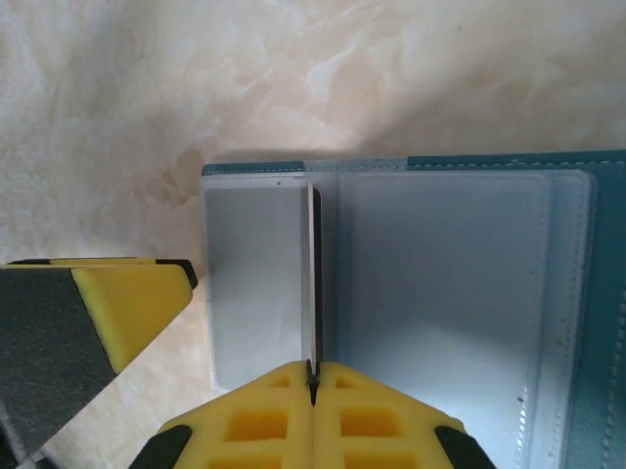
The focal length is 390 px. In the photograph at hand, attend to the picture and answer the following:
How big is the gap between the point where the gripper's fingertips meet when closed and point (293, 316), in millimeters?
54

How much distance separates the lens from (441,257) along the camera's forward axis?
10.5 centimetres

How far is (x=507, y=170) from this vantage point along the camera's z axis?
9.4 cm

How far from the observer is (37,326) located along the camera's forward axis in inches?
4.42

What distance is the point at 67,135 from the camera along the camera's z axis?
29.2 cm

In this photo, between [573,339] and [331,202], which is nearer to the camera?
[573,339]

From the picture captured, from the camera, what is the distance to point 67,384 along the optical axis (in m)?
0.115

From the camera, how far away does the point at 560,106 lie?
92 millimetres

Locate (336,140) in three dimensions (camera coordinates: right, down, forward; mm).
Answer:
(8, -35, 135)

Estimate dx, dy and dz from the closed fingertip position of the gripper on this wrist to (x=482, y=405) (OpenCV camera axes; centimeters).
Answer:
(4.5, 0.9, 0.8)

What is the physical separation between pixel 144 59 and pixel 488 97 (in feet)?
0.608

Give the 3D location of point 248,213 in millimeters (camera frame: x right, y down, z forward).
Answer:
(-26, -10, 158)

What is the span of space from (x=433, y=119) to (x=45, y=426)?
0.480 ft

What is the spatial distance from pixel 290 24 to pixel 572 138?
10.3 cm

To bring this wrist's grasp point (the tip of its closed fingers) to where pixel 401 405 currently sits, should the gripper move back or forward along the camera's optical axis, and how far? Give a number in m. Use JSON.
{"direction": "back", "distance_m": 0.024}

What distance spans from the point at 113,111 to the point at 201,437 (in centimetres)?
23.5

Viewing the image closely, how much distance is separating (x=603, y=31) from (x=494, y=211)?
0.149 ft

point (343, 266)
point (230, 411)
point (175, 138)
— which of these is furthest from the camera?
point (175, 138)

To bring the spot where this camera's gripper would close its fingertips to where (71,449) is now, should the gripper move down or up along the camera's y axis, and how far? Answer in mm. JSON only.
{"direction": "down", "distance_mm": 178}

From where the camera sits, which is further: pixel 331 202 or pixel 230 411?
pixel 331 202

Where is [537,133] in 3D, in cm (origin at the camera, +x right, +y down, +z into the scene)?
(5.6, -2.7, 9.6)

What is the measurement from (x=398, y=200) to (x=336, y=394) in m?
0.058

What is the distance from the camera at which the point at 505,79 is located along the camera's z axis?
0.325ft

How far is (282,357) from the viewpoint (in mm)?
153

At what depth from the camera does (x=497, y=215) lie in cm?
9.6

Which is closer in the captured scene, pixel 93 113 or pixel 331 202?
pixel 331 202

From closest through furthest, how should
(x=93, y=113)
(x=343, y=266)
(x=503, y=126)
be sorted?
(x=503, y=126)
(x=343, y=266)
(x=93, y=113)
